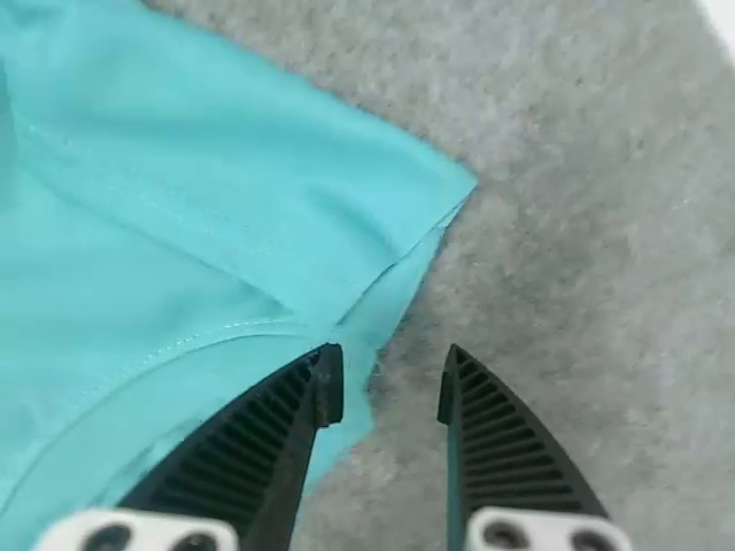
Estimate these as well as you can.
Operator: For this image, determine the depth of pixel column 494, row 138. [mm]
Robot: Its depth is about 190 mm.
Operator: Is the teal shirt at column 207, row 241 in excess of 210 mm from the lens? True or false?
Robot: false
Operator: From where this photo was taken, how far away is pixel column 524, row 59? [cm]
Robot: That's 19.1 cm.
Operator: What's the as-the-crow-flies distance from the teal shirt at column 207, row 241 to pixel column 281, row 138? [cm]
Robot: About 3.8 cm apart.
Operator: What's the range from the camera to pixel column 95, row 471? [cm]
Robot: 15.8 cm or so.
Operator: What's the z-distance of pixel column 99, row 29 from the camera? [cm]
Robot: It's about 15.0 cm away.
